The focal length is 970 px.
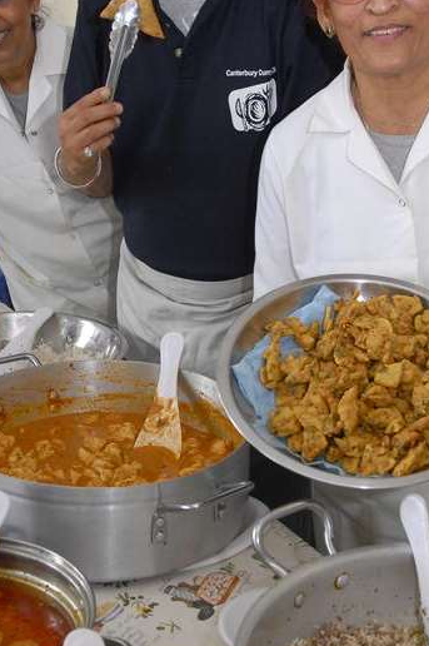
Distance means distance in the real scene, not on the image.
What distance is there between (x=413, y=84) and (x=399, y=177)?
180mm

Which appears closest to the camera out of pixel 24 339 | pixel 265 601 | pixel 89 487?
pixel 265 601

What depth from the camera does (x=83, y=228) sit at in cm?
284

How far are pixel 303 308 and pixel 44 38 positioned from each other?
1.44 m

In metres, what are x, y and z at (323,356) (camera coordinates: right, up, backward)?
(0.18, -0.05, -1.58)

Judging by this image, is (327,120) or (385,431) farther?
(327,120)

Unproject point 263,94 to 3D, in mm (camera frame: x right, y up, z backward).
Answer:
(113, 530, -2233)

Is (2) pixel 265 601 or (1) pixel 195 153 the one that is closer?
(2) pixel 265 601

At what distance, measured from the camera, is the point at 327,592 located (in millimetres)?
1333

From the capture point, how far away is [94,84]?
242 centimetres

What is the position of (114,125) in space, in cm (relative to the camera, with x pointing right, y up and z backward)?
(-22, 43, -210)

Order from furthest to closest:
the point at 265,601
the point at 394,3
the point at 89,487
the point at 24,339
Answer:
the point at 24,339
the point at 394,3
the point at 89,487
the point at 265,601

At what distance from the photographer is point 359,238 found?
6.31ft

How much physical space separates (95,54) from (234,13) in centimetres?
40

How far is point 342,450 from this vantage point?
1.48 meters

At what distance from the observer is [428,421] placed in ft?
4.76

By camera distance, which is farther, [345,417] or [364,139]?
[364,139]

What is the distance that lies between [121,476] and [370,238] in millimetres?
670

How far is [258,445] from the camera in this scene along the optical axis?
143 centimetres

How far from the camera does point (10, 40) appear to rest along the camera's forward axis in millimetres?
2563

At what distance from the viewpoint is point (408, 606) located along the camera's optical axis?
1.39 metres

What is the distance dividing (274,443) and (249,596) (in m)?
0.24

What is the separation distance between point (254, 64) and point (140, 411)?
85 cm
